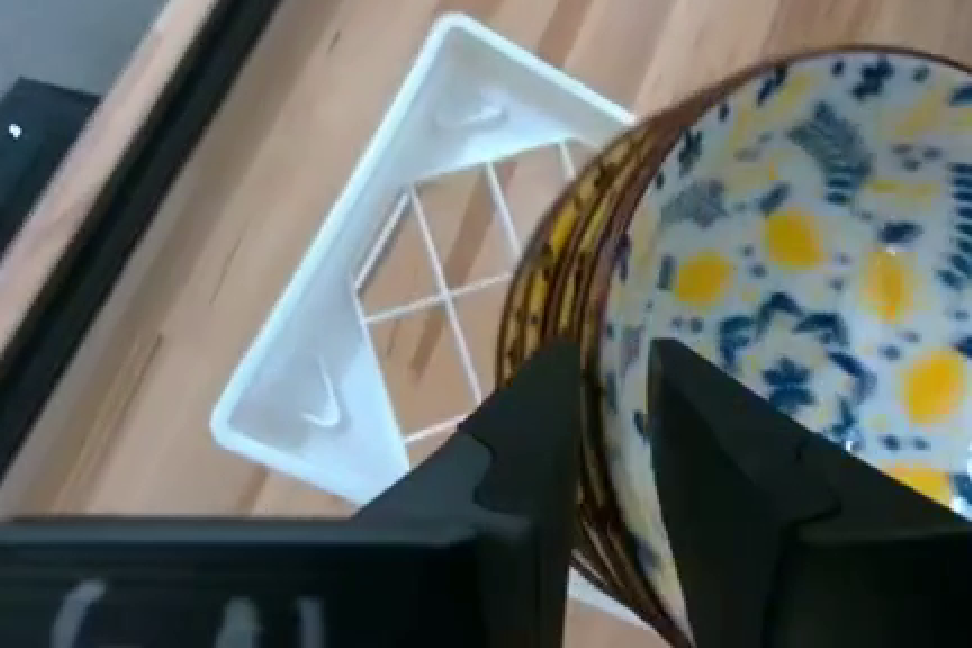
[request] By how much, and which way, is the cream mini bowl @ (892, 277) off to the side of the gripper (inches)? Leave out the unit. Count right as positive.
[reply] +2.5
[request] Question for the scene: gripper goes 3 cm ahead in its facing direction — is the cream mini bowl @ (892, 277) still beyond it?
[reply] yes
